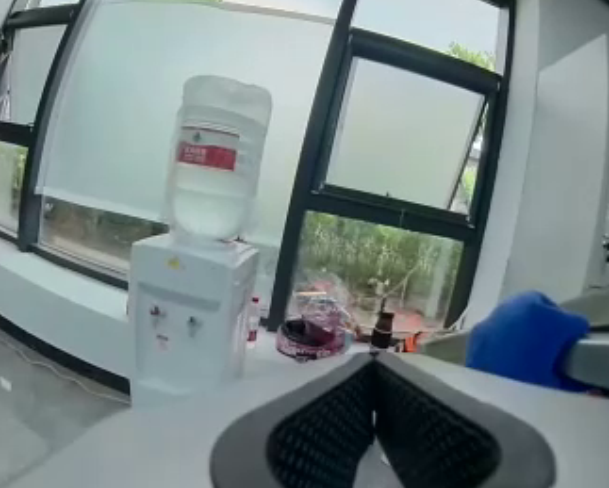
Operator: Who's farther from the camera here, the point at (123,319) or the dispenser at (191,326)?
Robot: point at (123,319)
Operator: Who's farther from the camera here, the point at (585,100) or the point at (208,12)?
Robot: point at (208,12)
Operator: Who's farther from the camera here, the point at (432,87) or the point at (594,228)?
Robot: point at (432,87)
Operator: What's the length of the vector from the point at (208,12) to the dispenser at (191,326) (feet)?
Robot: 5.3
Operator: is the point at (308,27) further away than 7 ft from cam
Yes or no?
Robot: No
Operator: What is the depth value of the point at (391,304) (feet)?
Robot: 5.0
